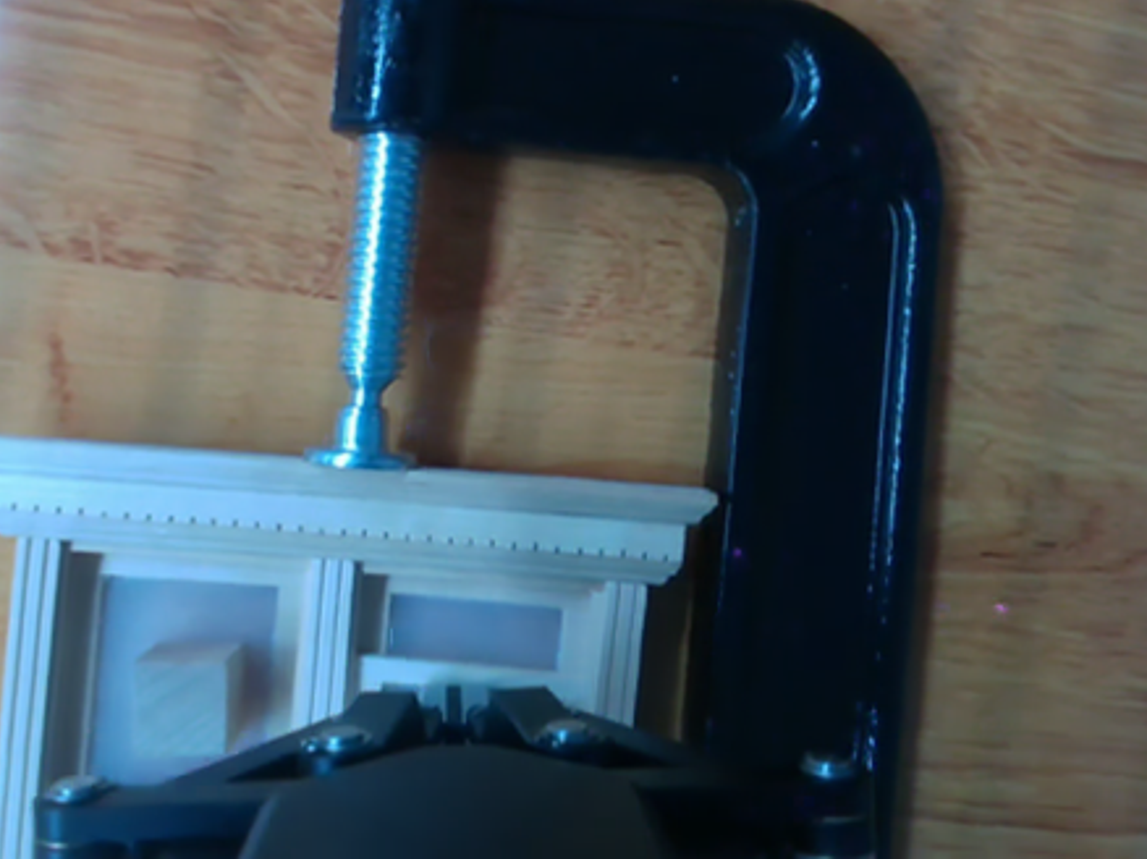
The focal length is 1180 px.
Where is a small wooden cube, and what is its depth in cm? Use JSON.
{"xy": [187, 679], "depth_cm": 25.0}
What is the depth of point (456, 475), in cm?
25.2
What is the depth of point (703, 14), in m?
0.255
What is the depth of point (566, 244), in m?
0.272
